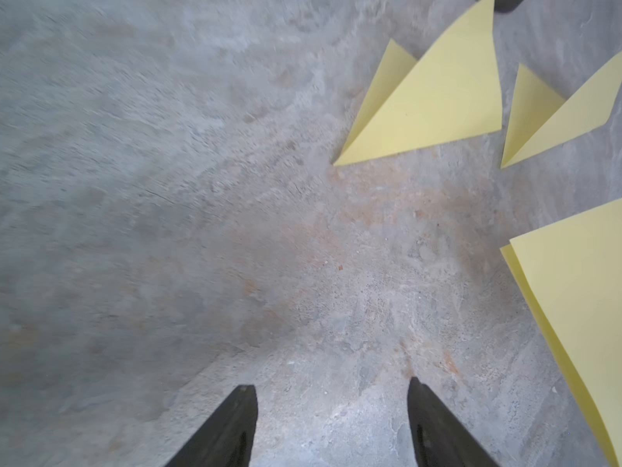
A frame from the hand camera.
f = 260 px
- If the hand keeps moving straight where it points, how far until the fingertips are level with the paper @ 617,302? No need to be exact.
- Approx. 7 centimeters.
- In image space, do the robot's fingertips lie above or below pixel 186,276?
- Below.
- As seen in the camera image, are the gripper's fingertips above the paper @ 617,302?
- No.
